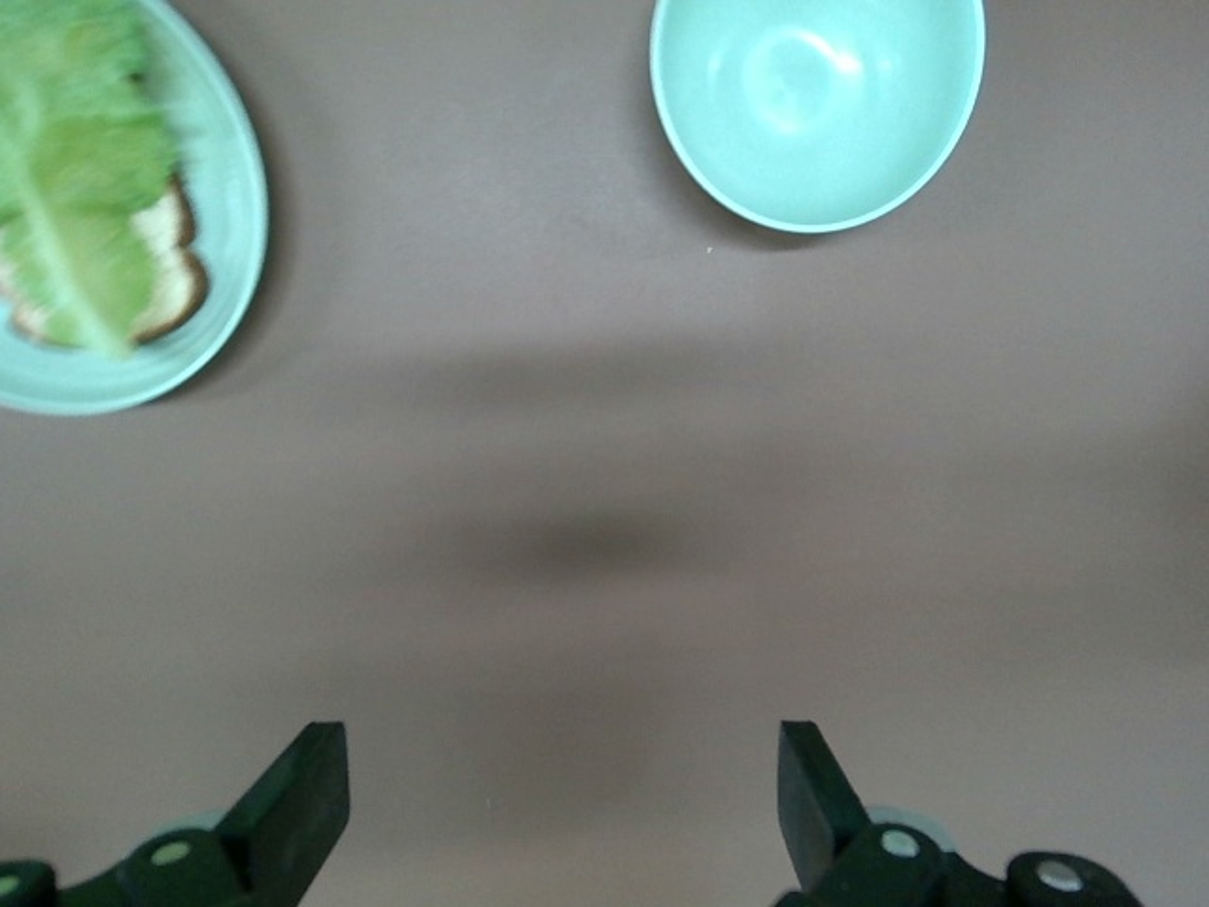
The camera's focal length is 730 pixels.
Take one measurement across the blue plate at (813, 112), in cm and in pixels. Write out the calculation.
True span ≈ 12.8 cm
Edges: (660, 116), (970, 116)
Apparent span = 970 − 660 = 310 px
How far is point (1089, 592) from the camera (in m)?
0.42
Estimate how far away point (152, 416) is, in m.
0.37
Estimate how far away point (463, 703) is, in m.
0.42
